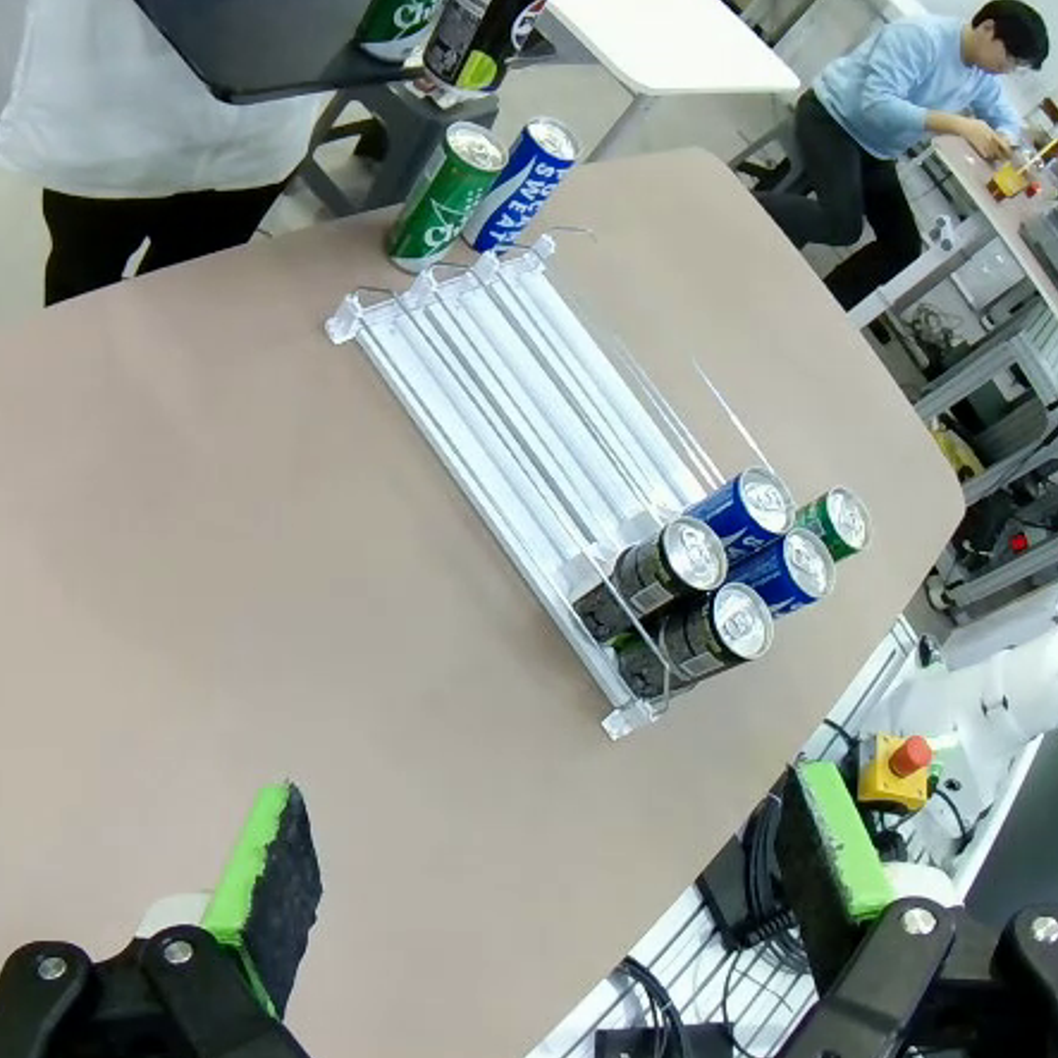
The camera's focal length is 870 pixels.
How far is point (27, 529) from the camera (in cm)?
48.1
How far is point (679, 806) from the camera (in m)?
0.62
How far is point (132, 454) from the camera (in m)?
0.53
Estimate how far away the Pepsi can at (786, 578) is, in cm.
59.7
